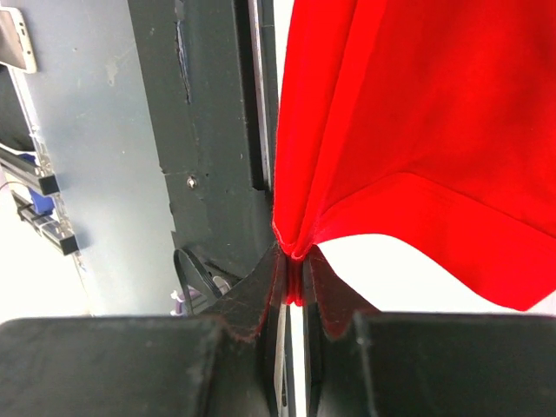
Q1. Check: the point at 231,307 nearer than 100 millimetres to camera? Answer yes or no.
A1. Yes

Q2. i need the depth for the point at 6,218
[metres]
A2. Roughly 0.883 metres

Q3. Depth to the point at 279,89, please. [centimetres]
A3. Roughly 23.9 centimetres

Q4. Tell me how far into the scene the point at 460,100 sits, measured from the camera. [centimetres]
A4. Roughly 15.1 centimetres

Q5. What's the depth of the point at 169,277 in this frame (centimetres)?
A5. Roughly 46.6 centimetres

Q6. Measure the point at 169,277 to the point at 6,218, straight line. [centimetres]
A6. Roughly 64.0 centimetres

